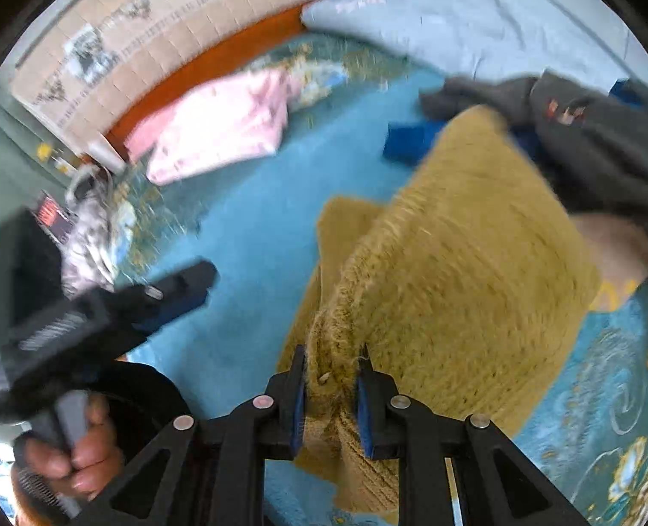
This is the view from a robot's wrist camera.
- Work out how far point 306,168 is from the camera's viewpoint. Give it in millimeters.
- 360 millimeters
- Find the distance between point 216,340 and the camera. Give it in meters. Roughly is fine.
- 0.29 meters
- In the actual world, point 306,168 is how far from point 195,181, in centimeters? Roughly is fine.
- 23 centimeters
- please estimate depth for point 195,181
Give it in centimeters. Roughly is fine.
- 44 centimeters
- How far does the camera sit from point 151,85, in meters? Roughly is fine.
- 0.51 meters
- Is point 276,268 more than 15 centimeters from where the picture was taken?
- yes
